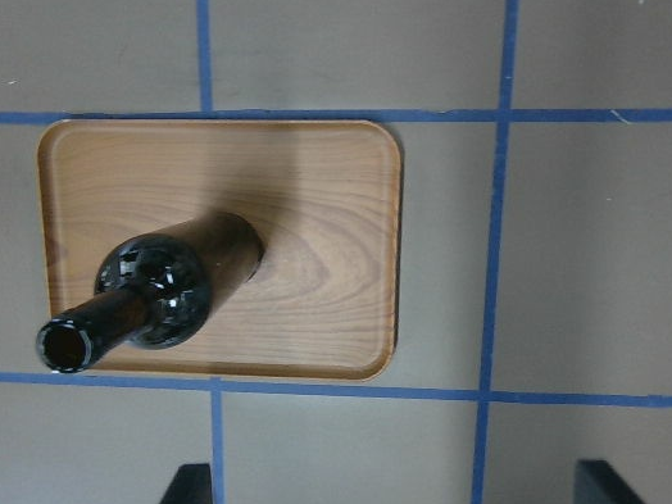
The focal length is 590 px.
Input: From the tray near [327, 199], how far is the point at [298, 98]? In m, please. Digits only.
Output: 0.086
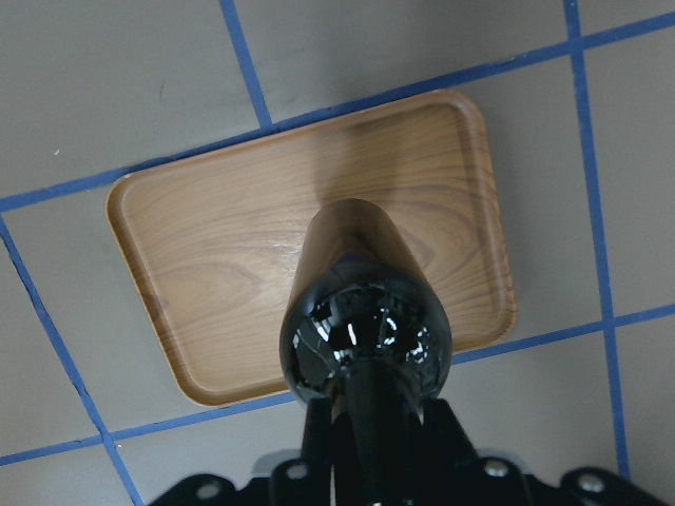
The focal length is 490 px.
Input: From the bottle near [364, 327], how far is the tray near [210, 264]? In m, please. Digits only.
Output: 0.270
